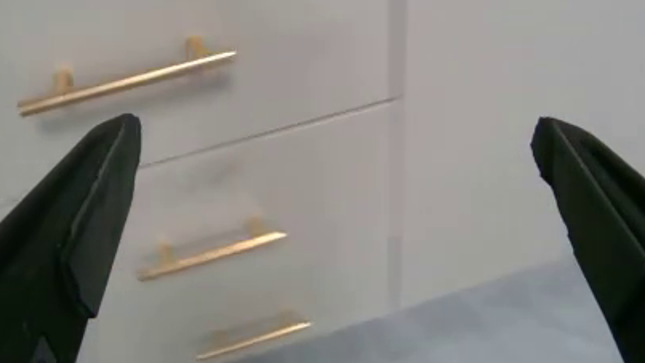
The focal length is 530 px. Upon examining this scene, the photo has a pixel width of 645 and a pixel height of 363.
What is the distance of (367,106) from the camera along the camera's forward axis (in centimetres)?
44.8

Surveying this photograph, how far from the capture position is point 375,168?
512mm

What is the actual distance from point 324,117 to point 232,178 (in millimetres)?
97

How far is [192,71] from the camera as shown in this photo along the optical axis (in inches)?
14.03

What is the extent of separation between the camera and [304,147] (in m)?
0.461

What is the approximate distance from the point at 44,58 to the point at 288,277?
37.1 cm

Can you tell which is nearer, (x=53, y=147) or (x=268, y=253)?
(x=53, y=147)

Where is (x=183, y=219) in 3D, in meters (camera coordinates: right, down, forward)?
(-0.129, 0.035, 0.482)

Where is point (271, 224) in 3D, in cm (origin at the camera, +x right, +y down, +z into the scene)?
(-5.2, 4.3, 52.6)

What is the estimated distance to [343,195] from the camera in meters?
0.529

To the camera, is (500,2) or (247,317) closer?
(500,2)

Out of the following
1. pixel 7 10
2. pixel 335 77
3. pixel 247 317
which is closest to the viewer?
pixel 7 10

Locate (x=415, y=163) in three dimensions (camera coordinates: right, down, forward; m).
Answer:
(0.092, -0.018, 0.525)

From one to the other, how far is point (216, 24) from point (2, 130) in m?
0.169

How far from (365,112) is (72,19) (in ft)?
0.789

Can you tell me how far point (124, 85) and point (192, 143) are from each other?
0.277 feet

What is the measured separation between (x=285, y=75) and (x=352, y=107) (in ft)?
0.243

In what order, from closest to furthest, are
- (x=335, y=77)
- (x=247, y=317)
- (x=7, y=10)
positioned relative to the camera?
1. (x=7, y=10)
2. (x=335, y=77)
3. (x=247, y=317)

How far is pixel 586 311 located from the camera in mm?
923

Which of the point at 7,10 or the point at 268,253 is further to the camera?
the point at 268,253

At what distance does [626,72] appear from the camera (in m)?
0.512

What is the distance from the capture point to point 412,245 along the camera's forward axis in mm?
645

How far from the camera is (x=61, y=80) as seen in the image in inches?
13.31
